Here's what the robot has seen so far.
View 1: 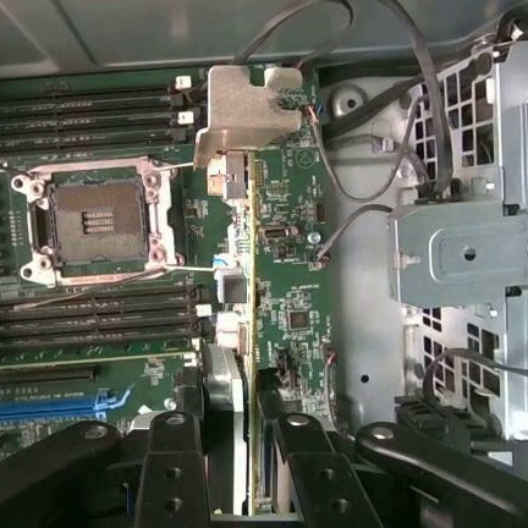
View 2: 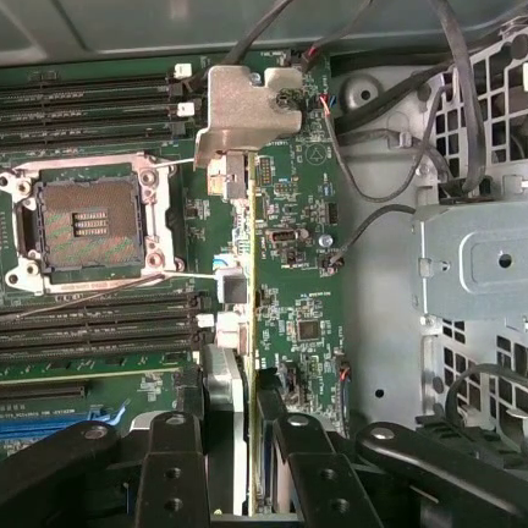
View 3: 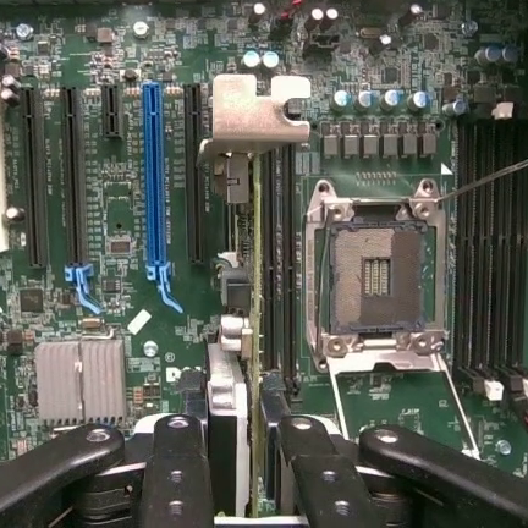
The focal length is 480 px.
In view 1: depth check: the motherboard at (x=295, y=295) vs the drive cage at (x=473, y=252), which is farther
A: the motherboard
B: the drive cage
A
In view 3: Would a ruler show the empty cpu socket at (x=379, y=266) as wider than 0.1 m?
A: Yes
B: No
B
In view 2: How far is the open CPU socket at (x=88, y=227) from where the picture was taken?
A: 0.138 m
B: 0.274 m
B
